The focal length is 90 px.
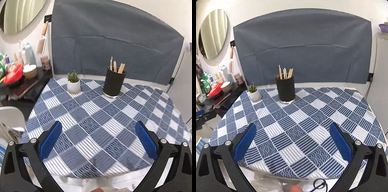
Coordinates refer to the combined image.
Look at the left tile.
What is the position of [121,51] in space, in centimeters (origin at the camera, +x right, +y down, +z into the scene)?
(18.5, -32.1, 58.6)

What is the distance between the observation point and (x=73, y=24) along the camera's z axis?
0.45 metres

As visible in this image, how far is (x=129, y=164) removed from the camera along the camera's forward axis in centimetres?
24.4

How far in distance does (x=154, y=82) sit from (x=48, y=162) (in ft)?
3.26

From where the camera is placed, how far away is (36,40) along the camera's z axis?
1.537 ft

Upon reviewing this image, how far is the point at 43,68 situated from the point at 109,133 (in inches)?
24.22

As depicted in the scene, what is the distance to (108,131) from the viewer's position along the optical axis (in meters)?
0.35

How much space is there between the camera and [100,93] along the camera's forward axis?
55.0 cm

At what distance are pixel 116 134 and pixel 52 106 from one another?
0.33 metres

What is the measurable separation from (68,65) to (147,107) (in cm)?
62.0

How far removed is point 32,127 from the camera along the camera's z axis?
1.002ft

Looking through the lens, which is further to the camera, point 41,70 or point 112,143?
point 41,70

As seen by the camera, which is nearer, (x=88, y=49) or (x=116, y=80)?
(x=116, y=80)

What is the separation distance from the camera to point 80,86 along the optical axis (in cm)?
57.3

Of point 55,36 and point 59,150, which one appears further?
point 55,36

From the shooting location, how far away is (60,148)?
269 mm

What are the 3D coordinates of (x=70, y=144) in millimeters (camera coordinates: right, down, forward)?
(-93, 177, 292)
